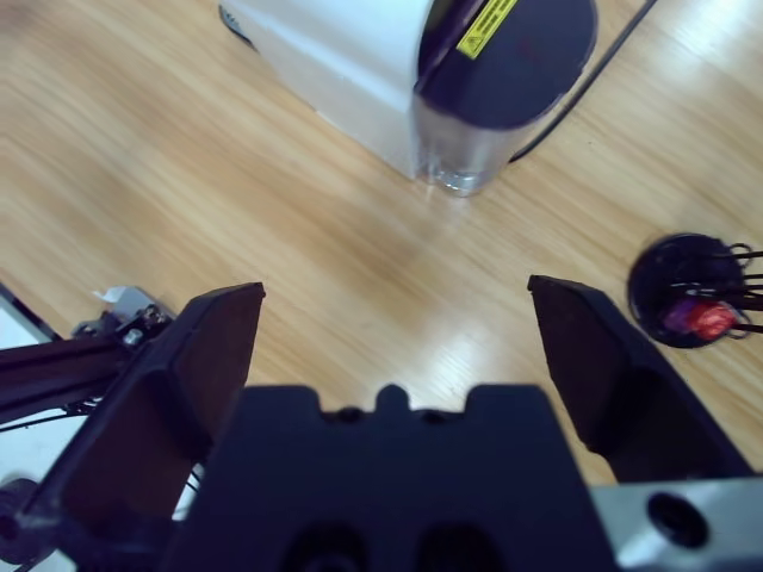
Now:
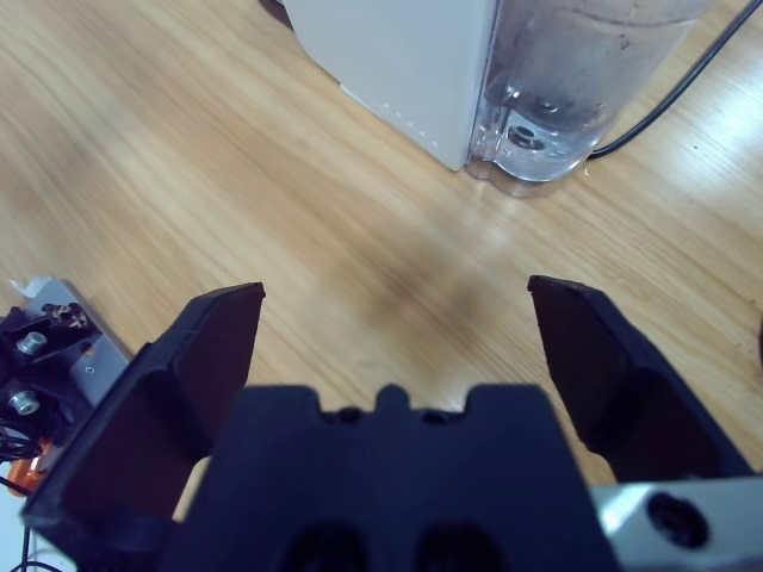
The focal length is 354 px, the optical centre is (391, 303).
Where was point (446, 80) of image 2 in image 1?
[395, 139]
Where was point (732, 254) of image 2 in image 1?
[611, 225]
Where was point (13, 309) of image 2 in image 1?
[104, 313]
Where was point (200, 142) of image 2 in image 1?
[214, 168]
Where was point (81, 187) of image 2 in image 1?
[127, 213]
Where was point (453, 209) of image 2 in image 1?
[413, 208]
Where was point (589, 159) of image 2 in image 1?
[509, 162]
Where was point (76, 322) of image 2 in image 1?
[160, 318]
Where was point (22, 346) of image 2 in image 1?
[127, 340]
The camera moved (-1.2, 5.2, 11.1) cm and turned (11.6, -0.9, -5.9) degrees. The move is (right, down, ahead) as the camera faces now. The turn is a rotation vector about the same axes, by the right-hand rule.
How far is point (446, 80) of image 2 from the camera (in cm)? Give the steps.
In image 1: (395, 139)
Lens distortion: small
Without the rotation = (395, 139) rotated by (-11.6, 0.9, 5.9) degrees = (412, 221)
Disparity in y = 221 - 80 = 141 px
Pixels from centre = 221 - 303 = -82 px
Depth = (focal length * move down - pixels from centre * move ahead) / disparity = (354 * 5.2 - (-82) * 11.1) / 141 = (1840.8 - (-910.2)) / 141 = 2751 / 141 = 19.5 cm
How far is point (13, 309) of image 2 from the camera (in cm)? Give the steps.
In image 1: (104, 313)
Lens distortion: too large to triangulate
Depth ≈ 27.4 cm
